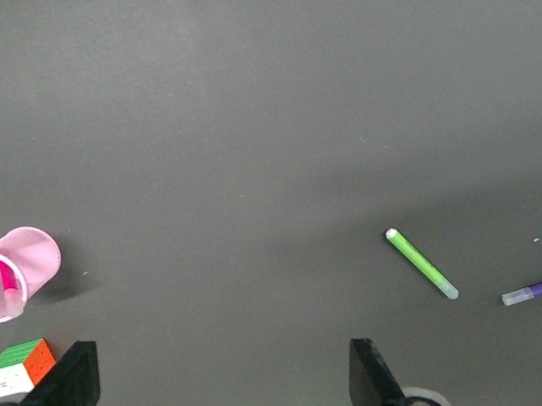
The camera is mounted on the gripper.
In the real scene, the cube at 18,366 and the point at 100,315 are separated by 11.7 centimeters, point to point.
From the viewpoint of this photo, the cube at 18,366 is 54.4 centimeters away.
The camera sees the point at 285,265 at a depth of 57.5 centimeters.
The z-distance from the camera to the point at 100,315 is 59.1 centimeters.
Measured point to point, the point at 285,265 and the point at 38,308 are 35.2 centimeters apart.
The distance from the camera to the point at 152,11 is 48.9 centimeters.
